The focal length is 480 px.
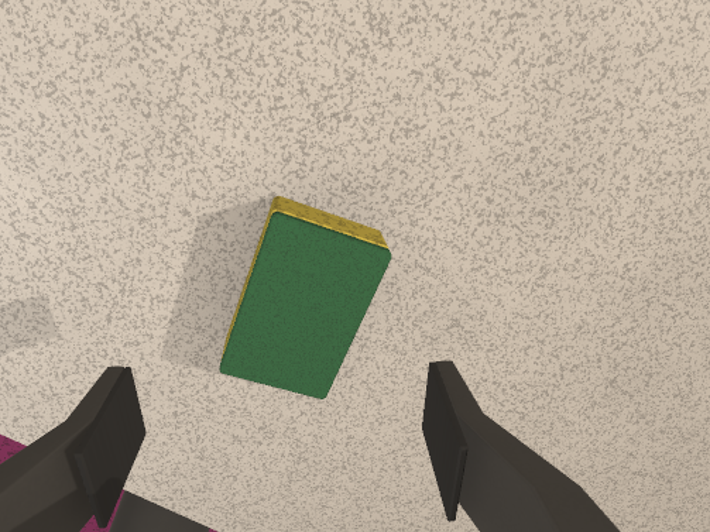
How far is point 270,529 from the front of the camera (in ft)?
1.140

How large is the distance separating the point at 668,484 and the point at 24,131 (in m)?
0.483

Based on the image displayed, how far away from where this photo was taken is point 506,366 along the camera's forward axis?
309 mm

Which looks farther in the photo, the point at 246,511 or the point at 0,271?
the point at 246,511

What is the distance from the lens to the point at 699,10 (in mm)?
236

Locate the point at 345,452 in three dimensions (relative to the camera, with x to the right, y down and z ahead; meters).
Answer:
(-0.007, 0.128, 0.324)

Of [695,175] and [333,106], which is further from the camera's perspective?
[695,175]

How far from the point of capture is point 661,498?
381mm

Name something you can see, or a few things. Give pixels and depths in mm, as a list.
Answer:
- sponge [304,298]: 234 mm

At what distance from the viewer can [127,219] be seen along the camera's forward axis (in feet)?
0.789

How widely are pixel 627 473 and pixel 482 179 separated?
264 millimetres

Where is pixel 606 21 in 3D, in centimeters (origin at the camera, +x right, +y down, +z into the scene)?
(11.5, -11.3, 23.3)

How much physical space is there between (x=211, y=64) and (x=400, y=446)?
0.860ft

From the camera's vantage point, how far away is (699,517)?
39.5 cm

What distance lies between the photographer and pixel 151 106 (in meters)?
0.221

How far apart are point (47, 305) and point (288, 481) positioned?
19.6 cm

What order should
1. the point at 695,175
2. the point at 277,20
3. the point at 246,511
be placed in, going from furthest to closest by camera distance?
1. the point at 246,511
2. the point at 695,175
3. the point at 277,20

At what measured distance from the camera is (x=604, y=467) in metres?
0.359
